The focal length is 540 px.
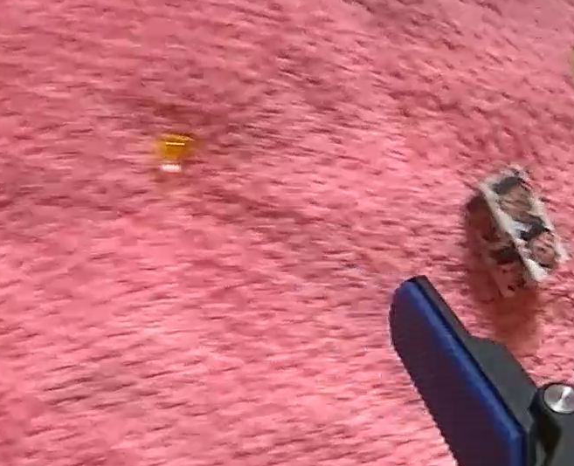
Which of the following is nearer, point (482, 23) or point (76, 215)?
point (76, 215)

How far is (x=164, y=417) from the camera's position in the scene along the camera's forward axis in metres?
0.177

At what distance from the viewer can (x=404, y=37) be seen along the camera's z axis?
21.2 cm

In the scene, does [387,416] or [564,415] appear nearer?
[564,415]

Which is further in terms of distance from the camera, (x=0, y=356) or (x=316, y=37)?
(x=316, y=37)

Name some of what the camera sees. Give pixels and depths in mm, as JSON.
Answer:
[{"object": "pink blanket", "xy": [98, 26], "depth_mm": 196}, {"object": "tiny orange scrap", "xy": [171, 149], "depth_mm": 198}]

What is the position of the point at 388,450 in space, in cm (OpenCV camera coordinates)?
(3.8, 7.7, 17.9)

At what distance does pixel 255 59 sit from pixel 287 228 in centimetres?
6.6

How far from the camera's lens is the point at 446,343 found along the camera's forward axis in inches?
3.89

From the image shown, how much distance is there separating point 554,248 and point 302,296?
0.309ft

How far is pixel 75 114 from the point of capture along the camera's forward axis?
0.193 m

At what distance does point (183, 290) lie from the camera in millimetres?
191

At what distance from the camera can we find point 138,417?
0.177m

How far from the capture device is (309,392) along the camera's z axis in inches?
7.19

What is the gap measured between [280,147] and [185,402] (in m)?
0.099

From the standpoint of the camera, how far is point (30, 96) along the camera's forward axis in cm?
19.1

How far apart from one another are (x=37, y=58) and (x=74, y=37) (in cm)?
1.8

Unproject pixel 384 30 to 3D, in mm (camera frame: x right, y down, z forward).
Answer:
(43, -82, 212)
